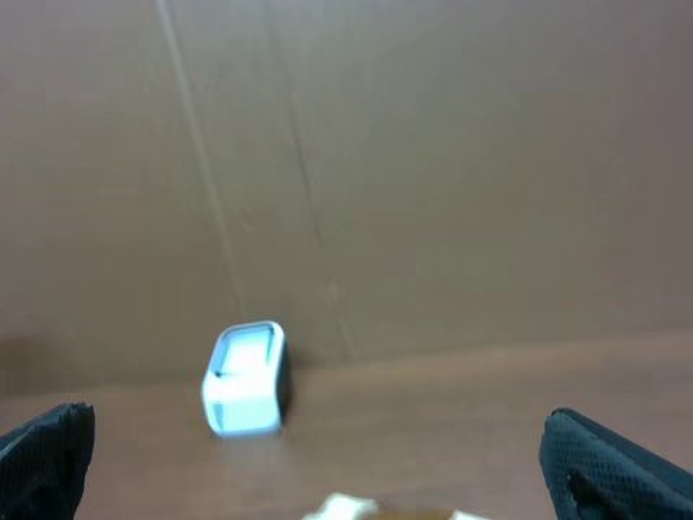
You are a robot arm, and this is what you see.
more distant of the spot at x=178, y=371 / the spot at x=129, y=422: spot at x=178, y=371
the spot at x=188, y=390 distance from viewpoint (centimeters): 69.5
farther of the spot at x=127, y=161 and the spot at x=44, y=395: spot at x=44, y=395
depth reading for the spot at x=666, y=252 (centimeters): 56.7
the spot at x=285, y=419 depth value (centimeters): 56.0
